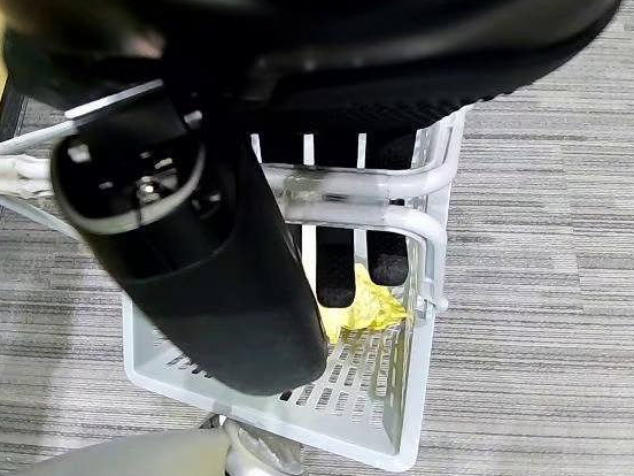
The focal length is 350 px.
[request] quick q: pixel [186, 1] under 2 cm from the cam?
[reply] No
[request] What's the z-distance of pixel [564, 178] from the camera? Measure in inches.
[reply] About 26.6 in
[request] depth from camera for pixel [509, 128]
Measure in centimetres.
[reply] About 70.7 cm
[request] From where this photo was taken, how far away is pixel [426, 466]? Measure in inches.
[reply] About 21.6 in
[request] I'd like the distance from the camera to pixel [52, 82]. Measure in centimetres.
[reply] About 5.3 cm
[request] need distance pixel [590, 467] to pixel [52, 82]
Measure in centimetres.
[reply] About 78.0 cm
